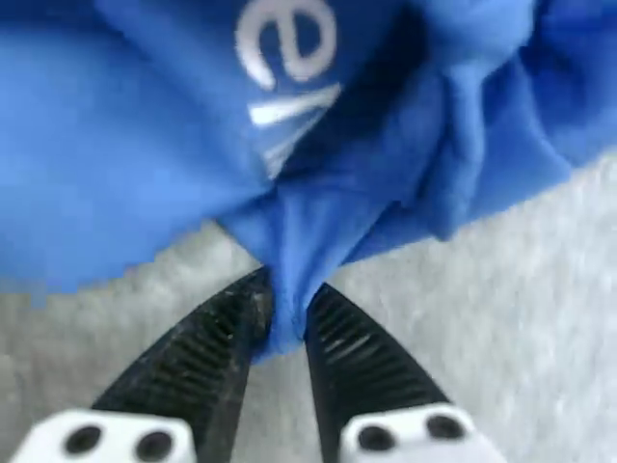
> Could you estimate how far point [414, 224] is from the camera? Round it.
Roughly 11 centimeters.
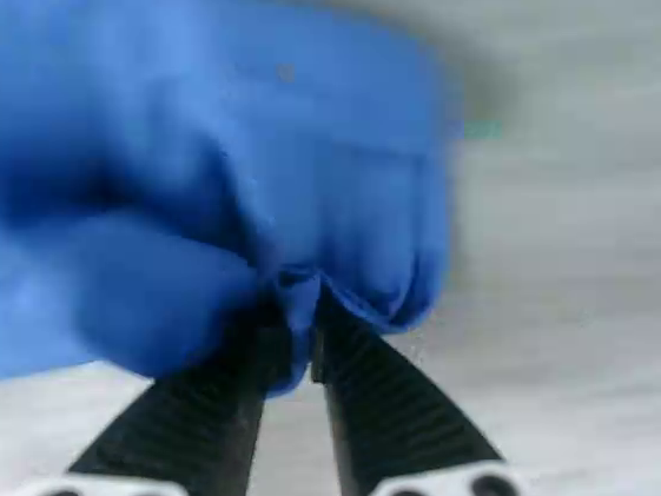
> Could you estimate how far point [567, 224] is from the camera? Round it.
Roughly 13 centimeters.
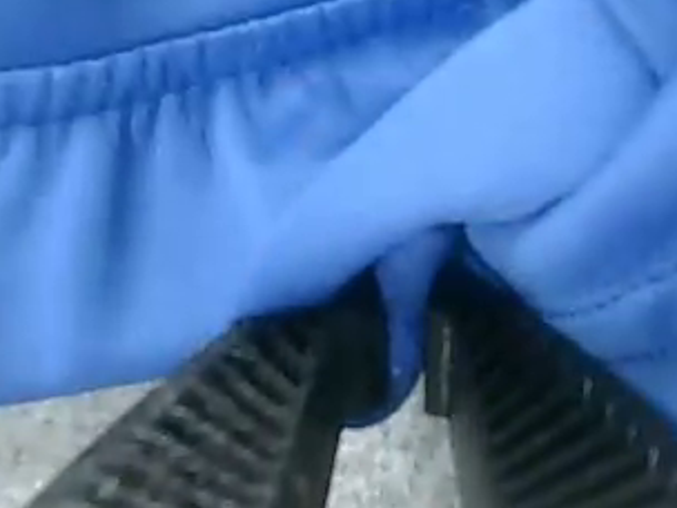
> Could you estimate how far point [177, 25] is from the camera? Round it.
Roughly 12 centimeters.
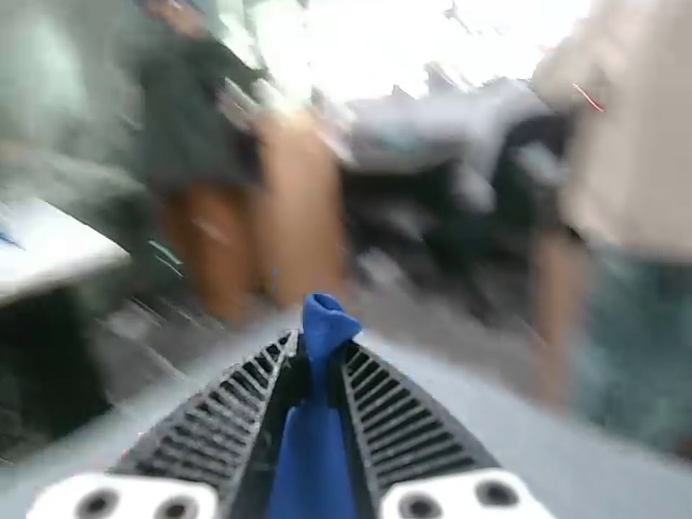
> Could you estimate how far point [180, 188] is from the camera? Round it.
Roughly 206 centimeters.
